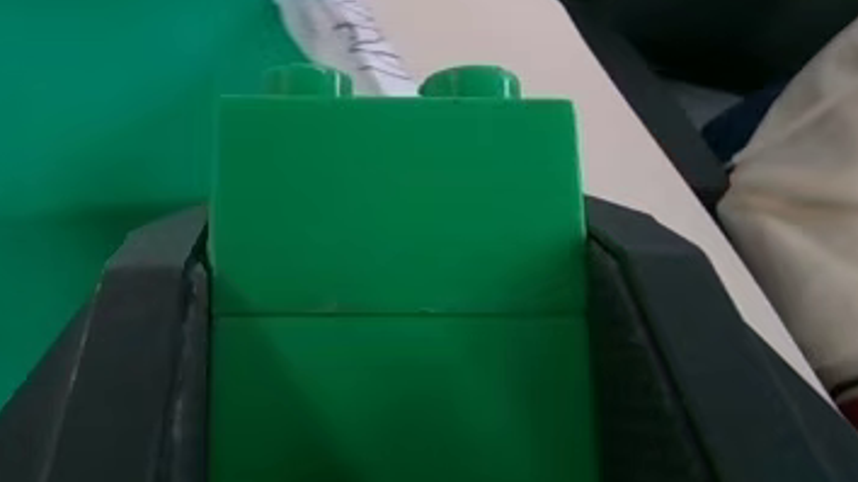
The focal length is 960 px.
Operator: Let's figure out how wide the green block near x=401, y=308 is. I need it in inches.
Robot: Just about 0.7 inches.
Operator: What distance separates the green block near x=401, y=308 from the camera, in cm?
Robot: 8.0 centimeters, roughly.
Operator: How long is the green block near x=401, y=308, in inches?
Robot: That's around 1.3 inches.
